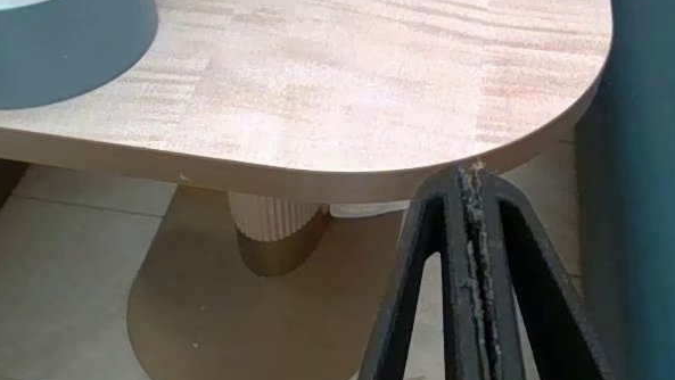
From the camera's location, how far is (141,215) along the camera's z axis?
1244mm

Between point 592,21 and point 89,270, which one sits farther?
point 89,270

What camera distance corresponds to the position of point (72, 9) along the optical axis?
319mm

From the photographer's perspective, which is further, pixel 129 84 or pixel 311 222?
pixel 311 222

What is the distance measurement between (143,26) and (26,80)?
6.2 centimetres

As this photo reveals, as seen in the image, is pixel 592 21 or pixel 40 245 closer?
pixel 592 21

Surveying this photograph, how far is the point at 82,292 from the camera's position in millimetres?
1144

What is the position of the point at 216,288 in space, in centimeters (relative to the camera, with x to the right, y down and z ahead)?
(-18.4, 15.3, 114.8)

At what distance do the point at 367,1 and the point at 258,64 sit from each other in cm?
7.7

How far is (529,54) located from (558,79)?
22 mm

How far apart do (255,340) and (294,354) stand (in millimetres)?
62

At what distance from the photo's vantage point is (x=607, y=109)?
87.6 centimetres

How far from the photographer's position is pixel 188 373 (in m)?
1.049

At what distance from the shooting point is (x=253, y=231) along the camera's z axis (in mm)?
1104

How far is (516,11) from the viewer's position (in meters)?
0.397

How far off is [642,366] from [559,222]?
0.584 m

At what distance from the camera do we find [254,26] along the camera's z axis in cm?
38.5

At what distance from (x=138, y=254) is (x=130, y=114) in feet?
2.935

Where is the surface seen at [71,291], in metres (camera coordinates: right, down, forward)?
(-0.403, 0.156, 1.144)

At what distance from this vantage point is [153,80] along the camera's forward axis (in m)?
0.355

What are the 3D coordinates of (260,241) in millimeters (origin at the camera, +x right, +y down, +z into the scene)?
(-115, 79, 1118)
